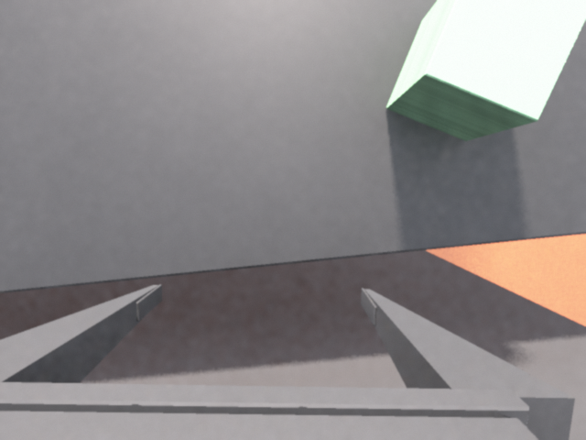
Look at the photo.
how far away is the block at (485, 63) from the camera in this shot
Report lengths in centimetres.

~12.0 centimeters

Taking depth into account, what's the distance between the block at (485, 63) and pixel (170, 10) (centimetres)?

~16.9 centimeters

From the camera's point of view, which is nearer: pixel (360, 295) or pixel (148, 58)?

pixel (148, 58)

Need to know if pixel (382, 367) is further from the camera than pixel (170, 10).

yes

